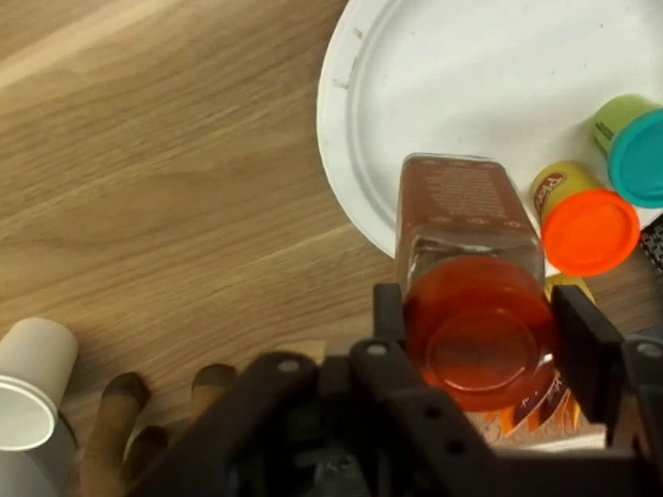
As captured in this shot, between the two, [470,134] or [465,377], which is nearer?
[465,377]

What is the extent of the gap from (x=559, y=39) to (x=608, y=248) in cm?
11.4

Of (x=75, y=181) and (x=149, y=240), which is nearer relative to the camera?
(x=75, y=181)

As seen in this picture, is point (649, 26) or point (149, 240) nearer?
point (649, 26)

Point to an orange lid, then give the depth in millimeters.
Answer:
[588, 230], 299 millimeters

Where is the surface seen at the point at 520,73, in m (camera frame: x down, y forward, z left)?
(-0.094, 0.305, -0.101)

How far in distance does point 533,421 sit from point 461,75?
8.51 inches

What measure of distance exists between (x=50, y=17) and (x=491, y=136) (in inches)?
9.37

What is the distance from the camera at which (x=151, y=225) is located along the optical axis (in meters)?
0.367

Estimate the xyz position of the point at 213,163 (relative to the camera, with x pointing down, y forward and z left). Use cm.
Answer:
(-4.9, 34.2, 6.8)

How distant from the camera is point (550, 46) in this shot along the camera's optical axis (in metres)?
0.297

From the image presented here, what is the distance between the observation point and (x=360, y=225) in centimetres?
33.7

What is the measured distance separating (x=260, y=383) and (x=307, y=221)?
25.4 cm

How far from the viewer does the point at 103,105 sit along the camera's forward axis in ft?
1.065

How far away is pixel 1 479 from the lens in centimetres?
39.6

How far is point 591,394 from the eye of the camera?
0.441ft

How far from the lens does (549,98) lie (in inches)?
12.32

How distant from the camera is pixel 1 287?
0.396 metres
